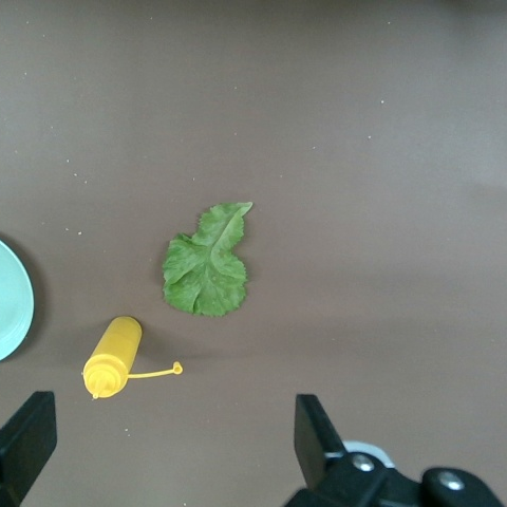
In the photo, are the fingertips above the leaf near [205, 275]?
No.
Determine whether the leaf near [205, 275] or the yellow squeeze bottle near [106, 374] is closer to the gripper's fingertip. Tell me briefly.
Nearer: the yellow squeeze bottle
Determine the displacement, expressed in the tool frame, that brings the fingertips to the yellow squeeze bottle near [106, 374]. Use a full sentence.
The gripper should go 3.6 inches left, 3.7 inches down and 9.9 inches forward.
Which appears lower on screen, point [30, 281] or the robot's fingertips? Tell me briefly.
The robot's fingertips are lower in the 2D image.
